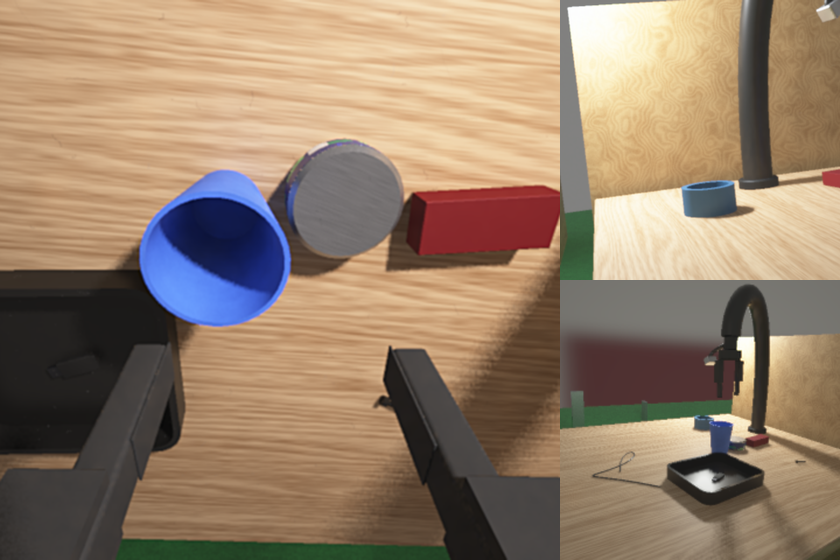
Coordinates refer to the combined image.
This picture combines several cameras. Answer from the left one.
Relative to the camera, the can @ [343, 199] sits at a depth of 28 centimeters.
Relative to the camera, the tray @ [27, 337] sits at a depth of 35 centimeters.
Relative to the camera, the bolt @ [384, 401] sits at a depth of 41 centimeters.
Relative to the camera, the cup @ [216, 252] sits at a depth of 30 centimeters.
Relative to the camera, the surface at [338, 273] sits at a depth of 35 centimeters.
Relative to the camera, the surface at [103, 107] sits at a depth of 27 centimeters.
